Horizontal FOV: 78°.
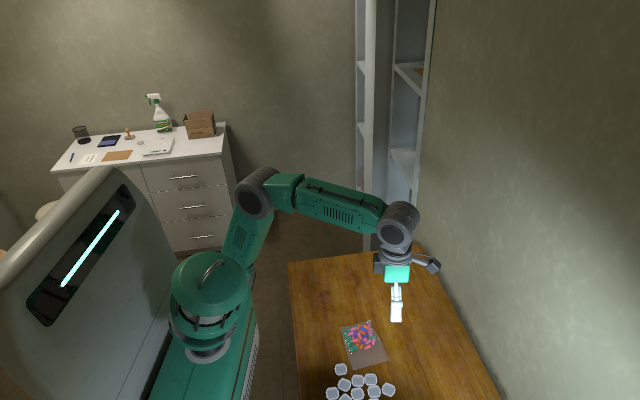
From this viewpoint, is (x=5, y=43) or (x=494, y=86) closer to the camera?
(x=494, y=86)

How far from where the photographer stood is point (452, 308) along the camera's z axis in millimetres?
1460

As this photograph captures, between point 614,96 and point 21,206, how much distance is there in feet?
11.647

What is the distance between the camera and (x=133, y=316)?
0.829 m

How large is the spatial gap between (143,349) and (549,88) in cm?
101.9

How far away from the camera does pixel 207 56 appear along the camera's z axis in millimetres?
2533

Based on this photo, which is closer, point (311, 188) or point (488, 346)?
point (311, 188)

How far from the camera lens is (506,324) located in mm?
1125

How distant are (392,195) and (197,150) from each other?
1.211 metres

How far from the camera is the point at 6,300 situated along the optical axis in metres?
0.561

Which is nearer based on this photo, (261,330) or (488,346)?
(488,346)

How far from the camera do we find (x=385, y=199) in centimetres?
232.2

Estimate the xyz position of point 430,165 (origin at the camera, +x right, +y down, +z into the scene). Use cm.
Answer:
(43.2, -13.5, 155.7)

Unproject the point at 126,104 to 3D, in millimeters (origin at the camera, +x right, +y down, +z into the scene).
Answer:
(-1280, -632, 2635)

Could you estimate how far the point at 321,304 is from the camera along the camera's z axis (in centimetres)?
150.8

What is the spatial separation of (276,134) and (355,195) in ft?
7.101

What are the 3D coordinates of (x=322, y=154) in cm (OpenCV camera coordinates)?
(1.9, -34.8, 304.8)

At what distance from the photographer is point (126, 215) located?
84.0 cm

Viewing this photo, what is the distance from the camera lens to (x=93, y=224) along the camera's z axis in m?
0.740

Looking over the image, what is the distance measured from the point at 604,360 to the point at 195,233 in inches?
95.80

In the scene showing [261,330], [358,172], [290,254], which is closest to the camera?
[261,330]

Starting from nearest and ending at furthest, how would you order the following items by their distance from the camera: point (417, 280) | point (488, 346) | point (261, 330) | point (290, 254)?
point (488, 346), point (417, 280), point (261, 330), point (290, 254)

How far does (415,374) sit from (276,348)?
113.9 cm
